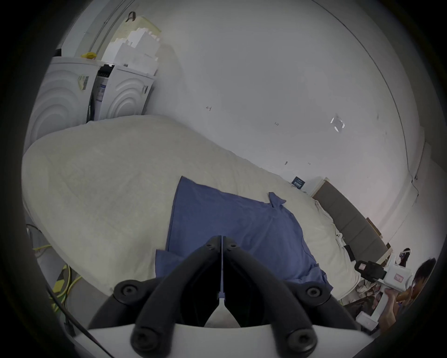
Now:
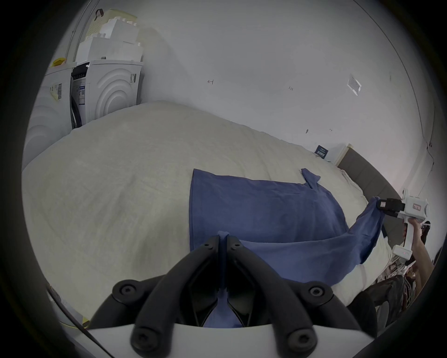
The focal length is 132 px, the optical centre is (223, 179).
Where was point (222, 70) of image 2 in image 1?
[220, 99]
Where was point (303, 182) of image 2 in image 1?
[267, 202]
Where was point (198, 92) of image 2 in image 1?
[196, 115]
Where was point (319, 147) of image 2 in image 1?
[296, 178]
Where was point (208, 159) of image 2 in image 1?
[193, 172]
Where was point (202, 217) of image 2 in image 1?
[181, 206]
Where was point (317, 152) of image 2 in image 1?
[293, 183]
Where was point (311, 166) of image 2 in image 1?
[282, 192]
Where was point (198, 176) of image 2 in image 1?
[183, 182]
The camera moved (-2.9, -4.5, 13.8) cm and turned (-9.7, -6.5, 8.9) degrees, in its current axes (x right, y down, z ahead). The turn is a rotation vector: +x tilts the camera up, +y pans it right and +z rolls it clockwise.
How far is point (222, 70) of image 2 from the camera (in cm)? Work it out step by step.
Match in image 1: (220, 99)
Lens distortion: too large to triangulate
Depth by eye ≈ 81.4 cm
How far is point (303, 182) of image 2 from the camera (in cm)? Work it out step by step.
Match in image 1: (267, 202)
Lens distortion: too large to triangulate
Depth by eye ≈ 51.8 cm
